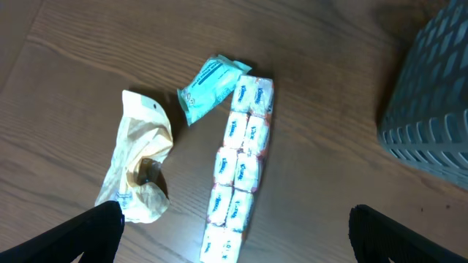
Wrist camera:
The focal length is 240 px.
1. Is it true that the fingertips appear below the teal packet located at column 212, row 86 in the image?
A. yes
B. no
A.
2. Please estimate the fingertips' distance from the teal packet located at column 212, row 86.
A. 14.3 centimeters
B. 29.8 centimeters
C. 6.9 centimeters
B.
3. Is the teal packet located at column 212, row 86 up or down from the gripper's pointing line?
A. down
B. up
A.
